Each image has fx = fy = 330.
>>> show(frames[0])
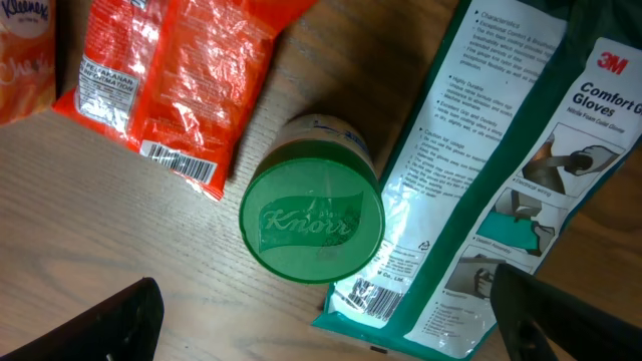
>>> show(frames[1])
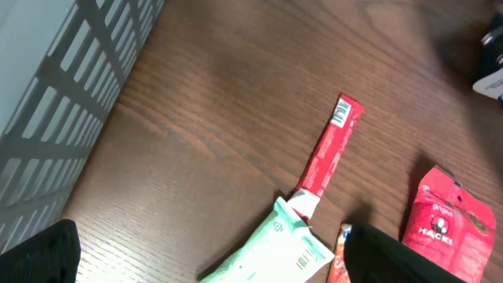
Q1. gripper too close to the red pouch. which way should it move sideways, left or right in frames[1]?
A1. left

